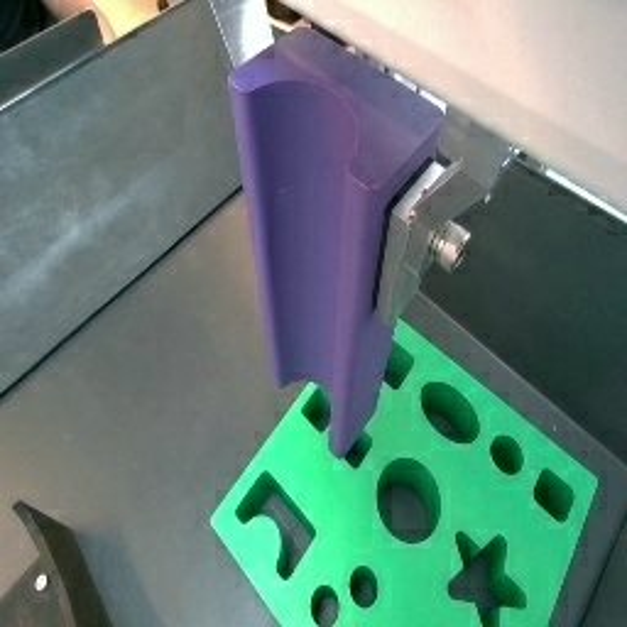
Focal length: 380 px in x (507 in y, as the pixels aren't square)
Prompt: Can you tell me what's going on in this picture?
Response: A metal gripper holds a long purple block with a curved groove above a green board with variously shaped holes, which lies on a dark grey surface.

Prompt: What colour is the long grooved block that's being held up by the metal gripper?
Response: Purple

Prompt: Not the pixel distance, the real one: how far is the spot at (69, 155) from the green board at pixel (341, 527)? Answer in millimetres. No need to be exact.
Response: Approximately 465 millimeters

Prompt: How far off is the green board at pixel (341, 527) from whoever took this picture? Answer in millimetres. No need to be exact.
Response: Approximately 308 millimeters

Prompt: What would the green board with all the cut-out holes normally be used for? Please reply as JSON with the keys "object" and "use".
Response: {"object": "green board with shaped holes", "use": "fitting matching shaped pieces into its holes"}

